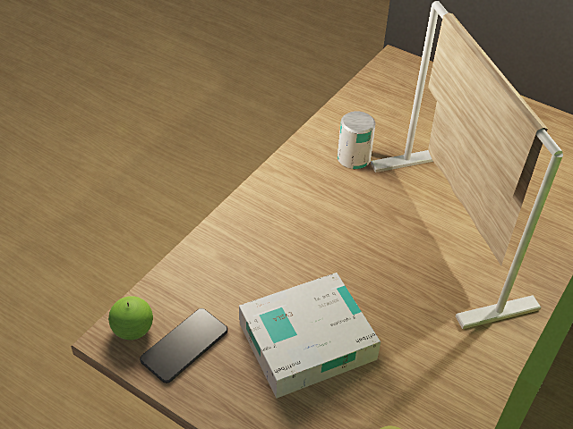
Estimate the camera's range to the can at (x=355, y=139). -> 1.62 m.
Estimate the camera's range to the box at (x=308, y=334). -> 1.31 m.
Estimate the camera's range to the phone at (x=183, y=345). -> 1.34 m.
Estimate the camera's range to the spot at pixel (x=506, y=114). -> 1.23 m.
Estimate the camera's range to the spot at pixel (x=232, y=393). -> 1.29 m.
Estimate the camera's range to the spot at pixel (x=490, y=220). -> 1.41 m.
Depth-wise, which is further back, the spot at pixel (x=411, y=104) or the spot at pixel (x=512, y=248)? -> The spot at pixel (x=411, y=104).
